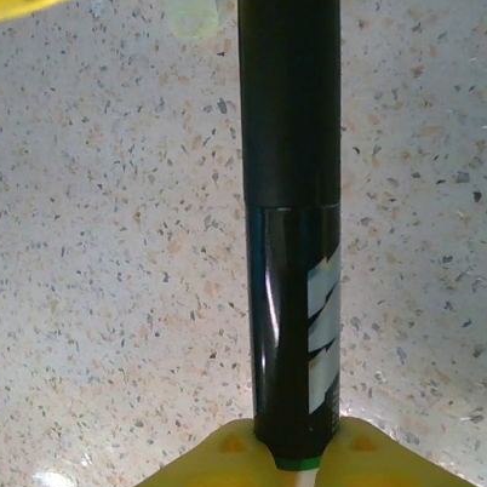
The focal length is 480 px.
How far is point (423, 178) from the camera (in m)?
0.12
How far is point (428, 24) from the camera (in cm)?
11.5
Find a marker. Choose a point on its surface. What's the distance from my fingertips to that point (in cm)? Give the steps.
Where the fingertips would meet: at (303, 451), depth ≈ 9.3 cm
Marker: at (287, 16), depth ≈ 6.5 cm
Forward = object depth − fingertip depth = 6.5 − 9.3 = -2.8 cm
Right of the fingertips ≈ -0.3 cm
Down from the fingertips ≈ -7.0 cm
Straight-line distance = √(forward² + right² + down²) = √((-2.8)² + (-0.3)² + (-7.0)²) = 7.5 cm
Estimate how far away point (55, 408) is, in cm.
20.8
